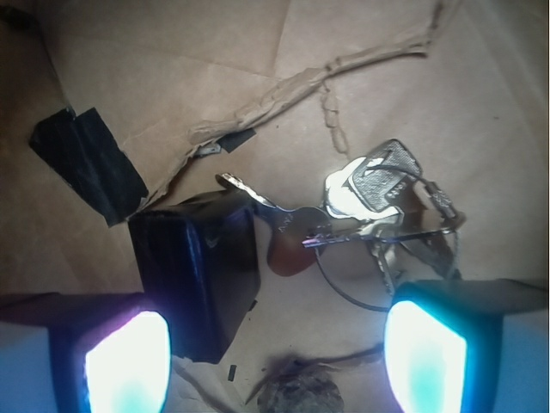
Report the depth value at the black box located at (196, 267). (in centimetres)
7.4cm, roughly.
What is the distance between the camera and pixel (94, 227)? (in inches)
It's about 4.6in away.
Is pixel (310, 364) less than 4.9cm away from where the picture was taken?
no
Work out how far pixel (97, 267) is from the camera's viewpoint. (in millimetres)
Depth: 114mm.
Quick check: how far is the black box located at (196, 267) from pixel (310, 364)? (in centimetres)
Estimated: 7.7cm.
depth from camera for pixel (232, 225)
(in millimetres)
It's 91mm away.
